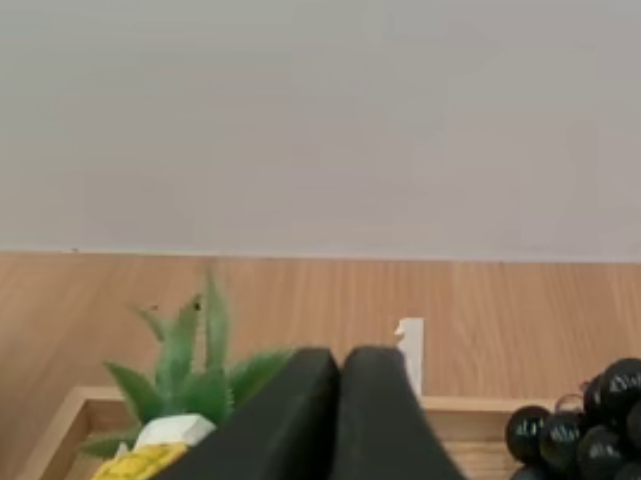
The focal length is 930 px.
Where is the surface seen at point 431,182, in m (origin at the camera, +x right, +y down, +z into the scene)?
(0.060, -0.031, 0.493)

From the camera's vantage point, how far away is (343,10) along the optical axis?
45.3 centimetres

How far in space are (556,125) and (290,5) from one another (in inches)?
5.85

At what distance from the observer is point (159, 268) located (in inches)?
20.36

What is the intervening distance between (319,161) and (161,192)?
3.46 inches

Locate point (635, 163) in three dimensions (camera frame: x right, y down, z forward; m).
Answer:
(0.166, -0.040, 0.474)

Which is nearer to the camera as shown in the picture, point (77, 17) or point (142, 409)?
point (142, 409)

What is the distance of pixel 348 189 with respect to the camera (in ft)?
1.645

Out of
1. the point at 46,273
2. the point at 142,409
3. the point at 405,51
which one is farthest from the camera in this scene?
the point at 46,273

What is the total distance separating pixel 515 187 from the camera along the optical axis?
1.602 ft

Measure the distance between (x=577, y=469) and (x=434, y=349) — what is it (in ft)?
0.455

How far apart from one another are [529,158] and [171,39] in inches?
7.63

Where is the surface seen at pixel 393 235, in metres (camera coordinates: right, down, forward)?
(0.041, -0.003, 0.511)

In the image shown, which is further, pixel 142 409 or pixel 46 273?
pixel 46 273

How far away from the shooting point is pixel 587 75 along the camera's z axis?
0.453 m

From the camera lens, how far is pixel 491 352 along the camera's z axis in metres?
0.433

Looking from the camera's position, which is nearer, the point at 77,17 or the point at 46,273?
the point at 77,17

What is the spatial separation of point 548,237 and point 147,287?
0.704 feet

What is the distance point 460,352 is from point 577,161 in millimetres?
124

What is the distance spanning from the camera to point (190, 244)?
529 millimetres

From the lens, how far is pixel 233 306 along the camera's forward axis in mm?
481

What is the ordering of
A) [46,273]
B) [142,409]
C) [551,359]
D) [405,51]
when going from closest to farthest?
1. [142,409]
2. [551,359]
3. [405,51]
4. [46,273]

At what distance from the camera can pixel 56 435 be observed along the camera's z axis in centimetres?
36.6
